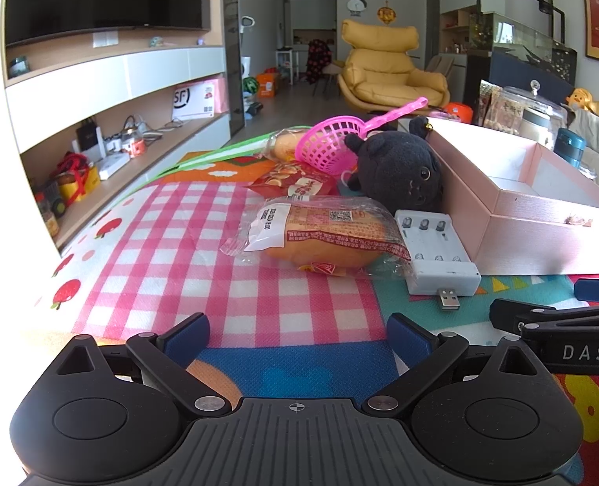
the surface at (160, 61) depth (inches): 42.0
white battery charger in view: yep
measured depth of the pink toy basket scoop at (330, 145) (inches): 10.8
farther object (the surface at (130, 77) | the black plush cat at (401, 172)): surface at (130, 77)
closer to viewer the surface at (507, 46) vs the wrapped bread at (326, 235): wrapped bread at (326, 235)
